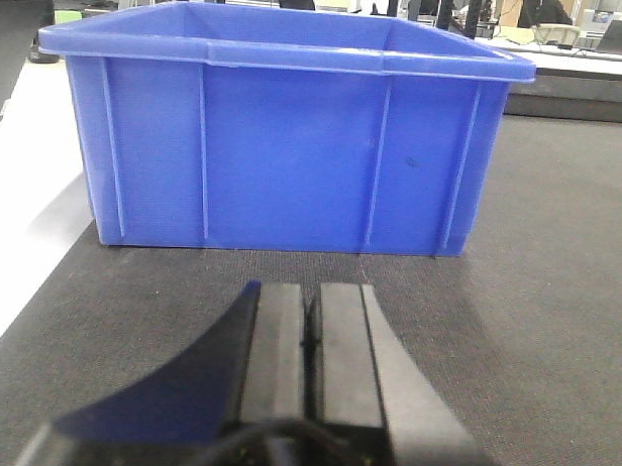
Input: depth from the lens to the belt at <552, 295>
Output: Estimated at 40.5 centimetres.
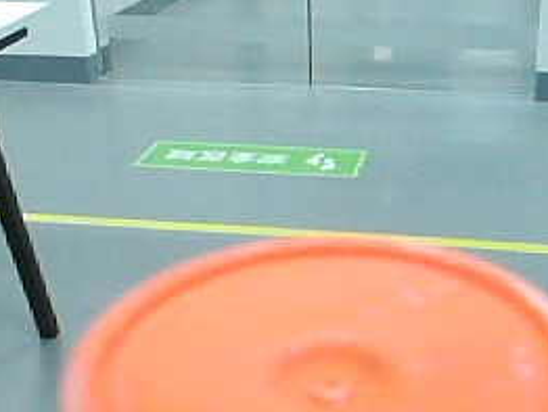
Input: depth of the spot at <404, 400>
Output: Estimated at 8.1 centimetres.
